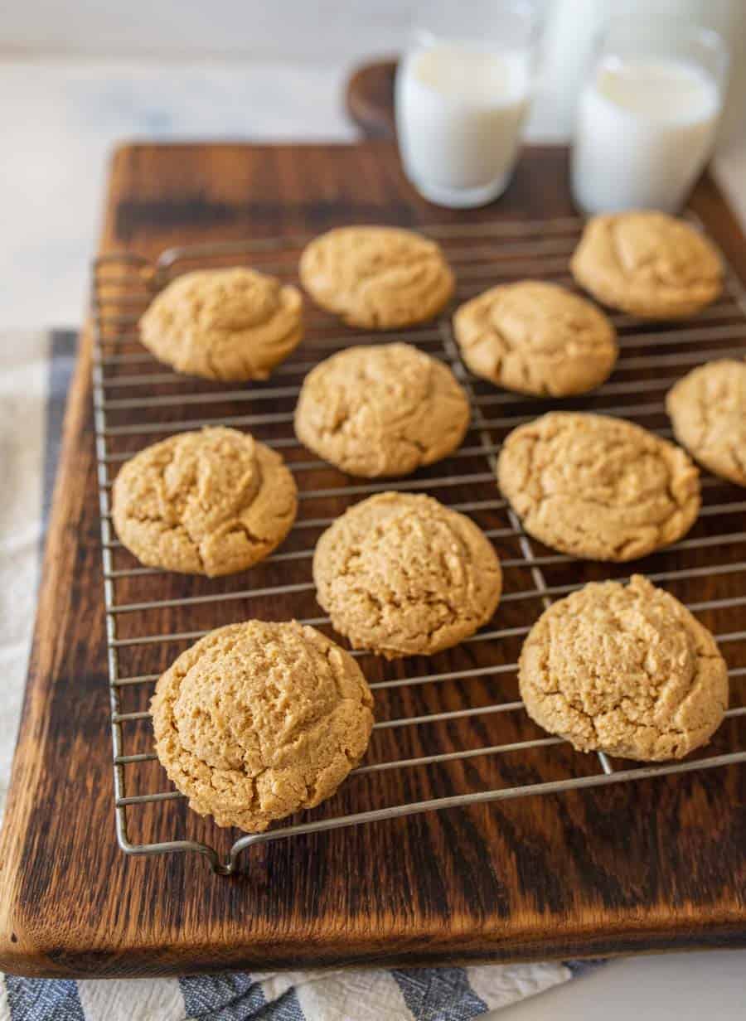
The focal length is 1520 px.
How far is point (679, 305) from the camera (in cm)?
64.8
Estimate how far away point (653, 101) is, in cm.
69.6
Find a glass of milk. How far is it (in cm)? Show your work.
Position in the image: (648, 114)
Edge pixels: (612, 210), (683, 21)
Apparent span = √((683 - 612)² + (210 - 21)²) = 202 px
Real span ≈ 9.3 cm
Depth = focal length × real span / apparent span = 1520 × 9.3 / 202 = 70.0 cm
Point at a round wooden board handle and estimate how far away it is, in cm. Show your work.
Position in the image: (373, 98)
Edge pixels: (373, 61), (374, 137)
Apparent span = √((374 - 373)² + (137 - 61)²) = 76 px
Real span ≈ 3.8 cm
Depth = focal length × real span / apparent span = 1520 × 3.8 / 76 = 76.0 cm
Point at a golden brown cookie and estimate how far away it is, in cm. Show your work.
Position in the image: (260, 721)
Edge pixels: (160, 760), (365, 680)
Apparent span = √((365 - 160)² + (760 - 680)²) = 220 px
Real span ≈ 7.4 cm
Depth = focal length × real span / apparent span = 1520 × 7.4 / 220 = 51.1 cm
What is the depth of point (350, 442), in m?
0.589
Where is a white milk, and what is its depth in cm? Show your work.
Position in the image: (462, 120)
Edge pixels: (449, 205), (469, 47)
Apparent span = √((469 - 449)² + (205 - 47)²) = 159 px
Real span ≈ 7.3 cm
Depth = focal length × real span / apparent span = 1520 × 7.3 / 159 = 69.8 cm
